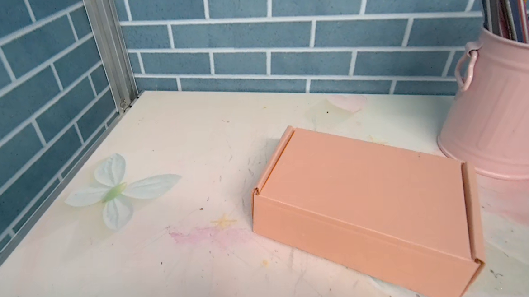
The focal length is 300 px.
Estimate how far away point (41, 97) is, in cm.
38.5
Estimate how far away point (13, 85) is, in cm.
34.5
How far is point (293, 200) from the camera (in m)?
0.24
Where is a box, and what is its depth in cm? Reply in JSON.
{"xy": [375, 206], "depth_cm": 22.5}
